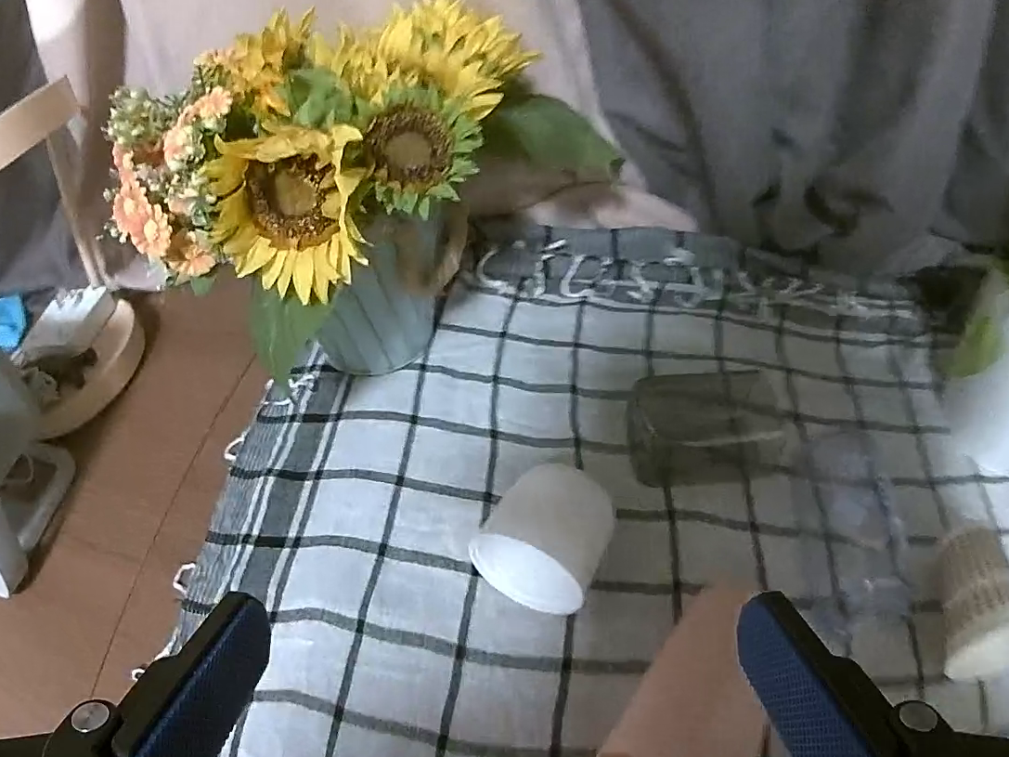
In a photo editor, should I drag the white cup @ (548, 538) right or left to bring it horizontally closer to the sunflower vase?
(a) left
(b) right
a

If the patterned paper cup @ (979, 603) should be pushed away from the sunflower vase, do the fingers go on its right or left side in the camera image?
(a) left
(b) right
a

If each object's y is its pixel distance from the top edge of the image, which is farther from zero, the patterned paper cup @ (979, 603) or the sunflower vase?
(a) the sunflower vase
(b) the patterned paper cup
b

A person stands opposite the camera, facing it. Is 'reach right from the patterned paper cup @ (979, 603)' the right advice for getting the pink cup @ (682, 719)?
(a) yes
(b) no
a

